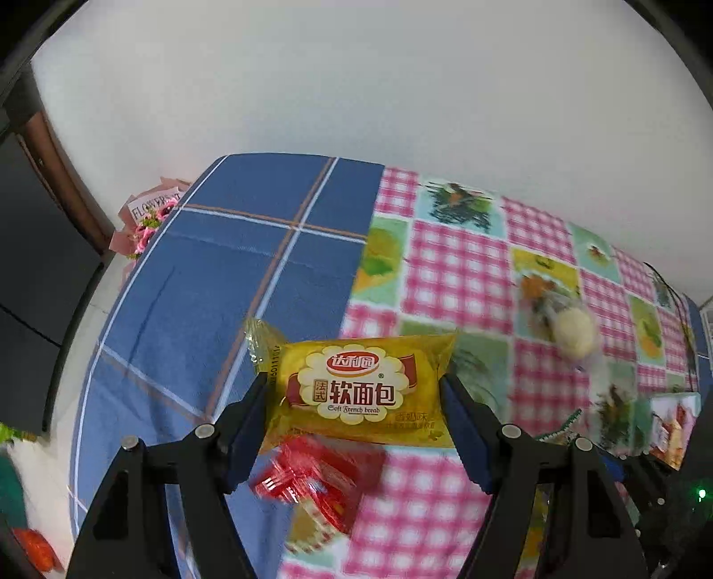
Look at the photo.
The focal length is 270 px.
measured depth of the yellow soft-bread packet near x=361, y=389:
9.7 cm
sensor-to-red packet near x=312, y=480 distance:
15.1 cm
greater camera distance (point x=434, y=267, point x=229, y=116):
Point x=229, y=116
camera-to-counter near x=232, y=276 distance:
27.5 cm
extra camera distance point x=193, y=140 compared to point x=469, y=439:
31.6 cm
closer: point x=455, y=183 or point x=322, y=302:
Point x=322, y=302
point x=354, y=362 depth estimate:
10.4 cm
